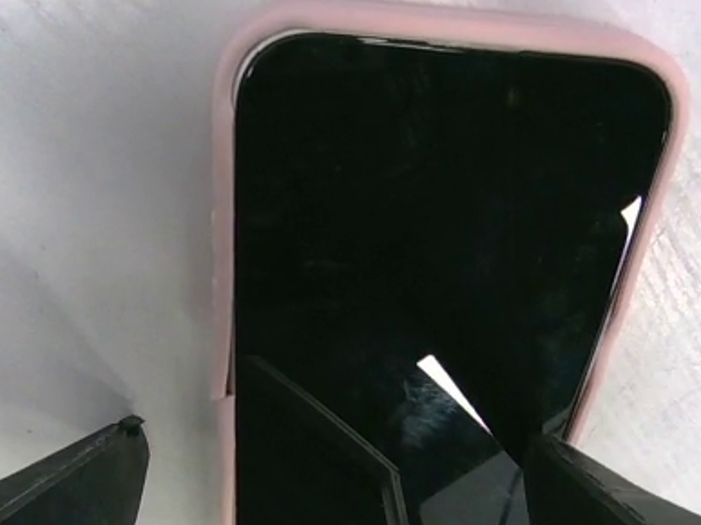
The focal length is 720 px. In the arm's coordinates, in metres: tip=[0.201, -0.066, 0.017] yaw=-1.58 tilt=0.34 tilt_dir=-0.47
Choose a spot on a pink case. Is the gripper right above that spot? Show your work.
Pink case: pixel (489, 29)
Where the gripper would land: (330, 440)
Offset right in the image ≈ 0.027 m
Offset up in the image ≈ 0.079 m
Image right, in the arm's axes = (cos(yaw), sin(yaw)) = (cos(-1.58), sin(-1.58)) = (-0.009, -1.000)
Image up, in the arm's axes = (-sin(yaw), cos(yaw)) = (1.000, -0.009)
Move = offset right × image right + offset up × image up = 0.027 × (-0.009, -1.000) + 0.079 × (1.000, -0.009) = (0.079, -0.028) m
New position = tip + move = (0.201, -0.066) + (0.079, -0.028) = (0.280, -0.094) m
Distance to move = √(0.079² + (-0.028)²) = 0.084 m
Lined up (within 0.02 m)? 0.084 ≥ 0.02, so no
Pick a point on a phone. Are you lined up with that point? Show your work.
Phone: pixel (441, 174)
Where the gripper would land: (330, 440)
Offset right in the image ≈ 0.019 m
Offset up in the image ≈ 0.057 m
Image right, in the arm's axes = (cos(yaw), sin(yaw)) = (cos(-1.58), sin(-1.58)) = (-0.009, -1.000)
Image up, in the arm's axes = (-sin(yaw), cos(yaw)) = (1.000, -0.009)
Move = offset right × image right + offset up × image up = 0.019 × (-0.009, -1.000) + 0.057 × (1.000, -0.009) = (0.057, -0.020) m
New position = tip + move = (0.201, -0.066) + (0.057, -0.020) = (0.258, -0.086) m
Distance to move = √(0.057² + (-0.020)²) = 0.060 m
Lined up (within 0.02 m)? 0.060 ≥ 0.02, so no
